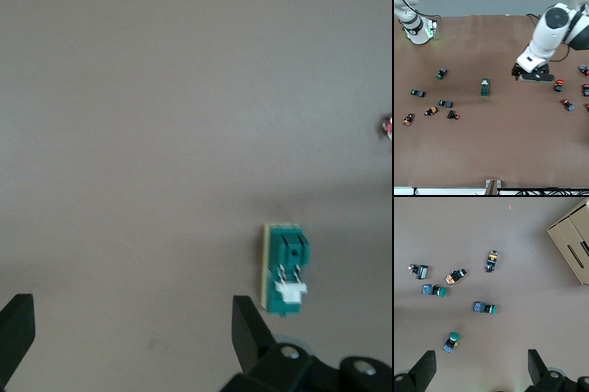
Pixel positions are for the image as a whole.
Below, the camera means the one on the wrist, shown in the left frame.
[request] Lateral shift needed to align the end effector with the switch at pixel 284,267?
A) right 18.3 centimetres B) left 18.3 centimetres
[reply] A
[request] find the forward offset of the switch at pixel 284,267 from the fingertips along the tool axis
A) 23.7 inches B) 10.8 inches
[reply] B
